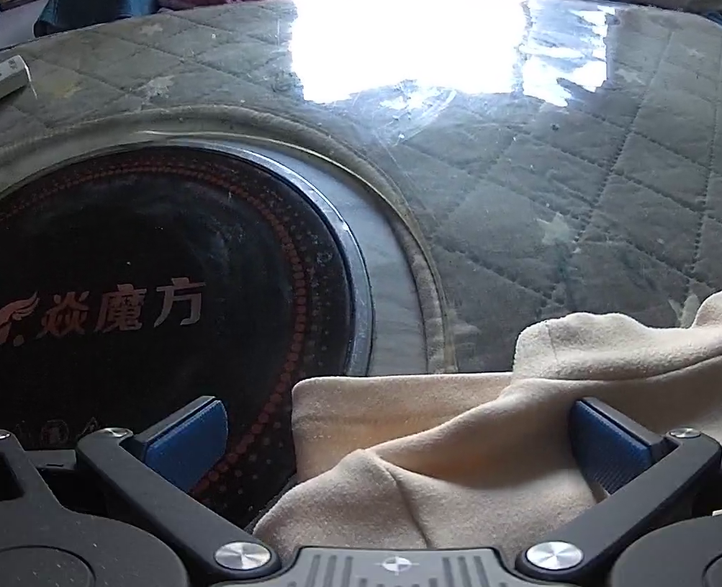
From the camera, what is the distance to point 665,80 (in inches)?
13.21

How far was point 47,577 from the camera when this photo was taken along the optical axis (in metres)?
0.051

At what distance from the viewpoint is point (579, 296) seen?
0.648 feet

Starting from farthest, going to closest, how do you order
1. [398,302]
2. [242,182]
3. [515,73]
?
[515,73]
[242,182]
[398,302]

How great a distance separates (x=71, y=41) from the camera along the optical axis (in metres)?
0.379

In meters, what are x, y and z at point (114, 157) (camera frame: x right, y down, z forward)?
(-0.136, -0.072, 0.263)

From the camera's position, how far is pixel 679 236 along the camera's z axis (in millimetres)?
221

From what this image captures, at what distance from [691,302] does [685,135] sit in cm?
15.4

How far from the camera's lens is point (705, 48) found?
1.305 ft

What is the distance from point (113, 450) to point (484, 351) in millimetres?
129

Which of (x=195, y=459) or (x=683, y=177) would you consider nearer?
(x=195, y=459)

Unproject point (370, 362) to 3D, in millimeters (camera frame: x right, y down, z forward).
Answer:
(3, 24, 186)

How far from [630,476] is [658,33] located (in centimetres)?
47.4

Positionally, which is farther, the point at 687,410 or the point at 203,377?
the point at 203,377

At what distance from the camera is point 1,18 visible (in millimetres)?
2471

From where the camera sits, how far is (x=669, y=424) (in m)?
0.135

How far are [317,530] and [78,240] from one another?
178 mm

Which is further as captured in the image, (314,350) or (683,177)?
(683,177)

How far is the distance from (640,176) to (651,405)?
0.163 m

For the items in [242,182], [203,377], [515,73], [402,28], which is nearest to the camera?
[203,377]

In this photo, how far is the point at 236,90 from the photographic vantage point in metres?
0.303

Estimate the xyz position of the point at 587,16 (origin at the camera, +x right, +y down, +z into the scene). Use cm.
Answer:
(20.5, -25.5, 41.3)

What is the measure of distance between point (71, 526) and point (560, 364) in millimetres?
138
